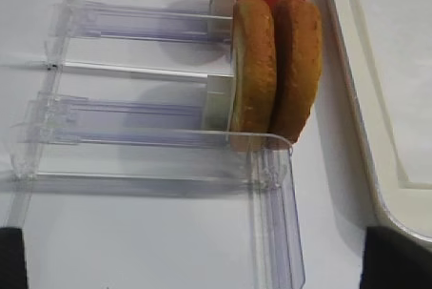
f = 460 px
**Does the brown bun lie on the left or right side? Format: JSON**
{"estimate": "right"}

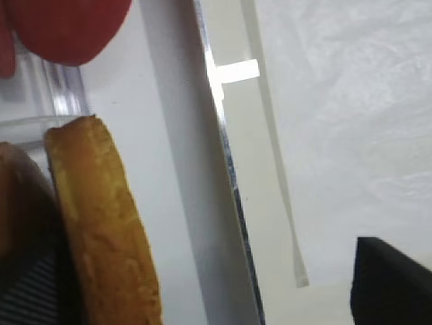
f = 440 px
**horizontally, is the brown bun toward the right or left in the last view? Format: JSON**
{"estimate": "left"}

